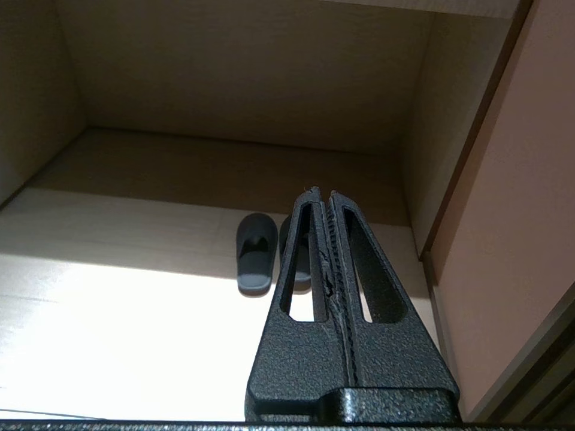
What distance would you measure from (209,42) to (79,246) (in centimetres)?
73.0

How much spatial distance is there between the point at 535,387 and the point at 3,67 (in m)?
1.370

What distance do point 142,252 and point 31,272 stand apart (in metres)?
0.254

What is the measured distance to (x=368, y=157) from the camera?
139.1 centimetres

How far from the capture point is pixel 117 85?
53.04 inches

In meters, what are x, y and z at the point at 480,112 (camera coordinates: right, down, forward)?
(0.381, -0.204, 0.753)

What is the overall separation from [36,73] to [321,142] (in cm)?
91.3

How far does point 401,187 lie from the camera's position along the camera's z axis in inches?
49.87

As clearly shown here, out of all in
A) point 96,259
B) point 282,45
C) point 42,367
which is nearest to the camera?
point 42,367

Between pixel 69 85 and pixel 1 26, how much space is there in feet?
1.007

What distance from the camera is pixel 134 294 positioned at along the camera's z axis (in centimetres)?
90.0

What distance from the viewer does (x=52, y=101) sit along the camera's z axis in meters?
1.247

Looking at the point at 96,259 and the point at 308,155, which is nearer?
the point at 96,259

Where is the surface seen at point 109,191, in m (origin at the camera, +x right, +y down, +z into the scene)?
(-0.536, -0.073, 1.177)

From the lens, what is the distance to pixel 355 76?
49.09 inches

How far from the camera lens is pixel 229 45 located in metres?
1.233

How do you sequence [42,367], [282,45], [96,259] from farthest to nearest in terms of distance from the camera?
[282,45], [96,259], [42,367]

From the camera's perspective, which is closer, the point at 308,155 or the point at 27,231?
the point at 27,231

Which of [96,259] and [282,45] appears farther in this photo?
[282,45]

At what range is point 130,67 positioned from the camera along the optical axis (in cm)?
130.6

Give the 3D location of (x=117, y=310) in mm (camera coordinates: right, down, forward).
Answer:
(-377, 211, 863)

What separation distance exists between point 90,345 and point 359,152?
3.356 feet

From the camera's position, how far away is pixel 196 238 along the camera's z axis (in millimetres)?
1046
